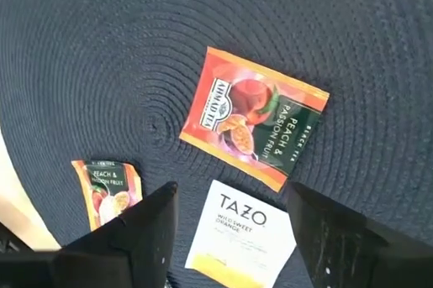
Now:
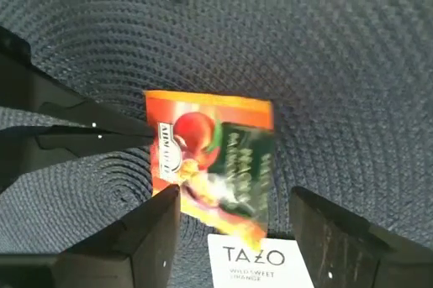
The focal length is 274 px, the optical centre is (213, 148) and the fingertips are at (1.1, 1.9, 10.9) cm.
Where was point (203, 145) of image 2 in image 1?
[256, 107]
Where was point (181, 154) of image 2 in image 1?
[231, 109]
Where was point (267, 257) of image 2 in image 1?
[253, 215]
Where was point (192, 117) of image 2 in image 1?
[254, 84]
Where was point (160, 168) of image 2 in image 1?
[202, 115]
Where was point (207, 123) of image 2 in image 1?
[266, 91]
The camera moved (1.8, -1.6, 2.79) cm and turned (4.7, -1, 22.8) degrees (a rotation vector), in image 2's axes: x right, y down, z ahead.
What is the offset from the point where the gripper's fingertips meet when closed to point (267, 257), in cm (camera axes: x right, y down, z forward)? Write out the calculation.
Match in image 1: (253, 215)
Lens distortion: small
Corrected for the turn = (253, 215) rotated by (-4.7, 1, -22.8) degrees = (287, 217)
Disparity in y = 217 - 257 = -40 px
Pixels from centre = 217 - 148 = 69 px
Depth = (focal length × move down - pixels from centre × move ahead) / disparity = (274 × (-1.6) - 69 × 2.79) / (-40) = (-438.4 - 192.51) / (-40) = -630.91 / (-40) = 15.8 cm
Right of the camera = (x - centre x) × depth / focal length = (267 - 213) × 15.8 / 274 = 3.1 cm
Down from the camera = (y - centre y) × depth / focal length = (257 - 148) × 15.8 / 274 = 6.3 cm
From the fingertips = (right, down, depth) - fingertips = (3.1, 6.3, 15.8) - (1.1, 1.9, 10.9) = (2.0, 4.4, 4.9) cm
If I closed now, would that point be between the fingertips? no
